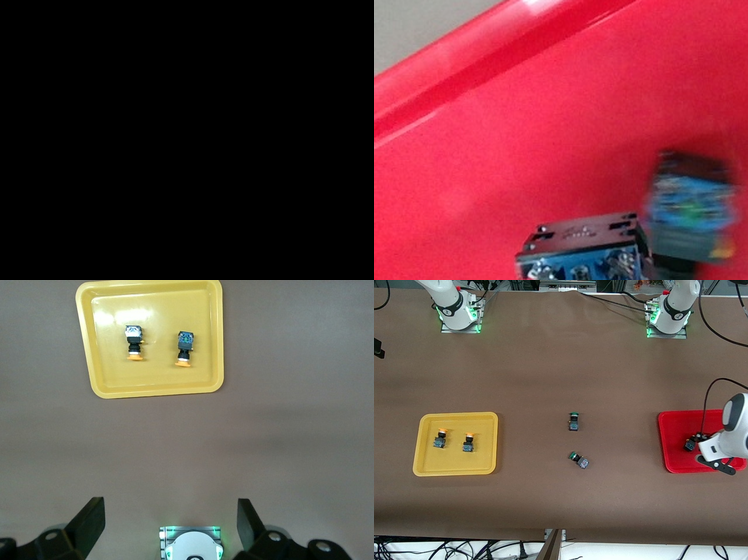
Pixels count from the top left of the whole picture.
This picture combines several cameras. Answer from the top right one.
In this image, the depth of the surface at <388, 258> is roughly 0.27 m.
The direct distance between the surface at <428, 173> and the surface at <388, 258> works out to 0.06 m.
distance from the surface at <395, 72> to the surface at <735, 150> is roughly 0.15 m
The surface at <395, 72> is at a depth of 0.20 m.
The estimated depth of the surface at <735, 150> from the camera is 0.21 m.
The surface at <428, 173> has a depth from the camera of 0.25 m.
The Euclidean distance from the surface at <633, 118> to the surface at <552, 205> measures 0.06 m.
